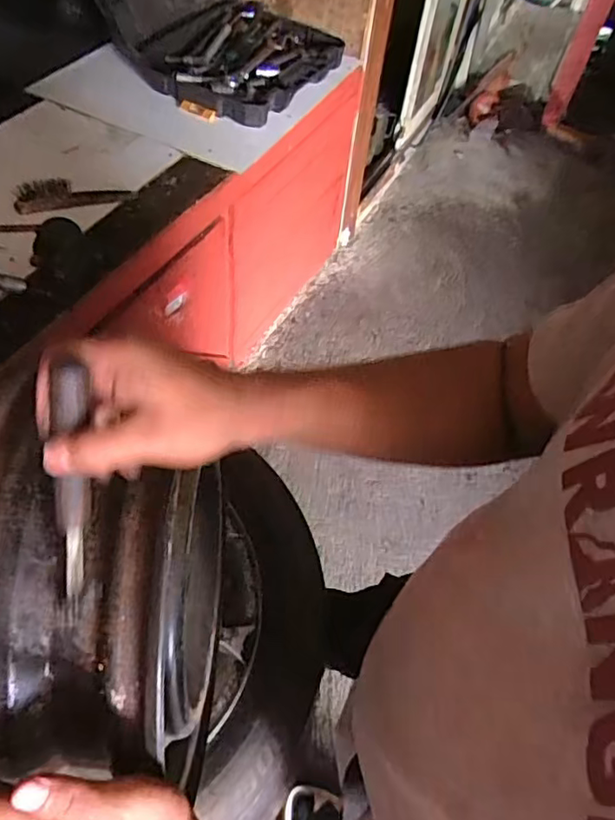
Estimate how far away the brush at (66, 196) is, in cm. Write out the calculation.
Edge pixels: (13, 207), (134, 192)
Actual size across the view ≈ 22.1 cm
Size in the image = √((134 - 13)² + (207 - 192)²) = 122 px
Focal length ≈ 580 px
Depth = focal length × actual size / size in the image = 580 × 22.1 / 122 = 105.1 cm
